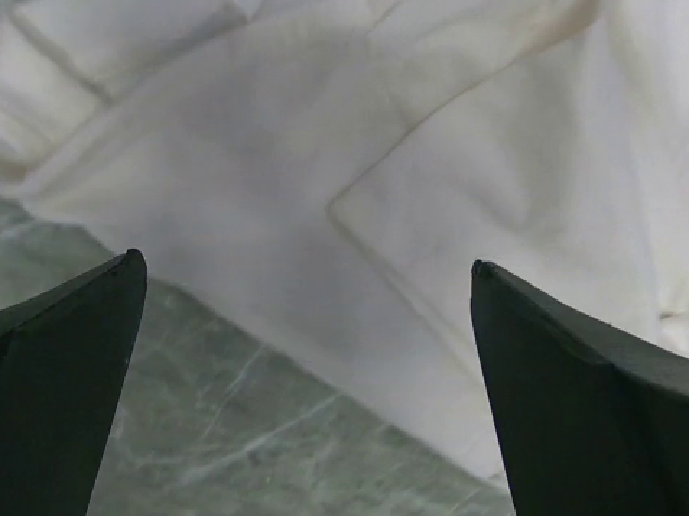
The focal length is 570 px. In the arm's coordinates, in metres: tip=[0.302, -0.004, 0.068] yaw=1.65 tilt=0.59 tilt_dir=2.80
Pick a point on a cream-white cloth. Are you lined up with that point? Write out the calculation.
Cream-white cloth: pixel (364, 72)
Where the gripper would land: (271, 199)
Error right in the image ≈ 0.032 m
Error up in the image ≈ 0.045 m
Image right, in the arm's axes = (cos(yaw), sin(yaw)) = (cos(1.65), sin(1.65)) = (-0.079, 0.997)
Image up, in the arm's axes = (-sin(yaw), cos(yaw)) = (-0.997, -0.079)
Move = error right * image right + error up * image up = 0.032 * (-0.079, 0.997) + 0.045 * (-0.997, -0.079) = (-0.047, 0.028) m
Target = tip + move = (0.302, -0.004) + (-0.047, 0.028) = (0.255, 0.024) m
Length of the move = sqrt((-0.047)^2 + 0.028^2) = 0.055 m
Lined up (within 0.02 m)? 0.055 >= 0.02, so no
